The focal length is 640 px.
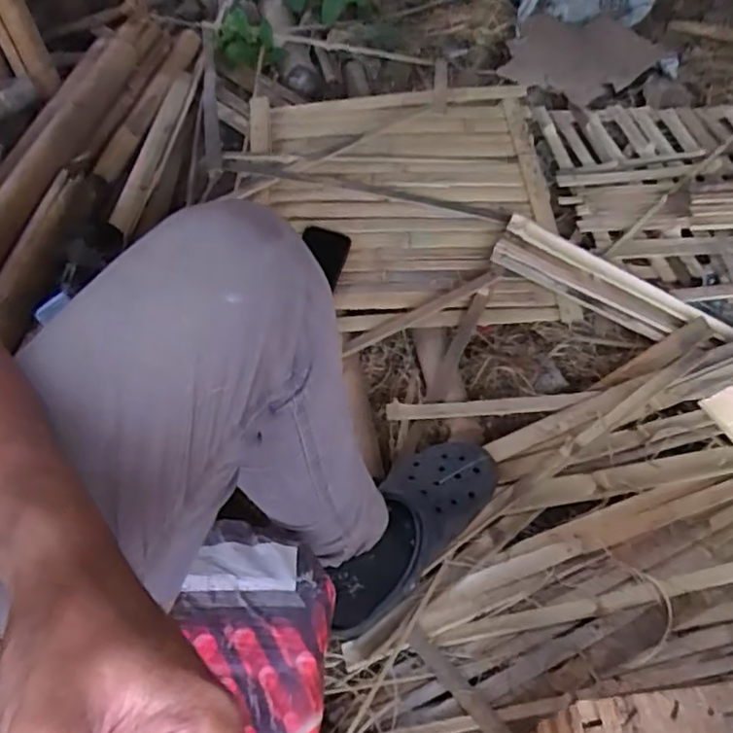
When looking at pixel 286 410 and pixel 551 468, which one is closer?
pixel 286 410

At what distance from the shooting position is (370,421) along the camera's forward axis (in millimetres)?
924

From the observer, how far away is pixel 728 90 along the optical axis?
1472 millimetres

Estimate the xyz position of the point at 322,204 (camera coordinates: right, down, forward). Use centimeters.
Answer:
(-7.3, -26.6, 105.5)

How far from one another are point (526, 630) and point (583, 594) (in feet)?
0.264

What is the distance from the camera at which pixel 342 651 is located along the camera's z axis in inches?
28.15

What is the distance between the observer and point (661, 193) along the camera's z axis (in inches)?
45.72

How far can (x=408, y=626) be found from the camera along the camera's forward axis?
2.385ft

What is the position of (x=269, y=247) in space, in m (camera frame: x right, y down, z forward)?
(-0.058, -0.072, 0.386)

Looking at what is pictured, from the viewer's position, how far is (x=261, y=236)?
38.8cm

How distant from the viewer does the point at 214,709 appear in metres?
0.222

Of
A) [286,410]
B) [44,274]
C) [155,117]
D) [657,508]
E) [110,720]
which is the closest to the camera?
[110,720]

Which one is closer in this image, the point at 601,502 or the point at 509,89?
the point at 601,502

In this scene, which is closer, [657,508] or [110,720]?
[110,720]

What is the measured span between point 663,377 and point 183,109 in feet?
3.085

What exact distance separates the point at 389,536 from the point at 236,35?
1.077 meters

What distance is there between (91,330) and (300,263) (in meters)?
0.129

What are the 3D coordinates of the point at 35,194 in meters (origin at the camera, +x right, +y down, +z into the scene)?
(-0.520, -0.269, 1.007)

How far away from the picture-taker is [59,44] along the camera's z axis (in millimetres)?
1329

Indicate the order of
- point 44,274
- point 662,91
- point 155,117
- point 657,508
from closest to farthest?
point 657,508 → point 44,274 → point 155,117 → point 662,91

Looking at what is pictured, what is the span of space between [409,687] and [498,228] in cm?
68.7

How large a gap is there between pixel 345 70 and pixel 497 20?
1.466 ft

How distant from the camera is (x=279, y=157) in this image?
1.068 m
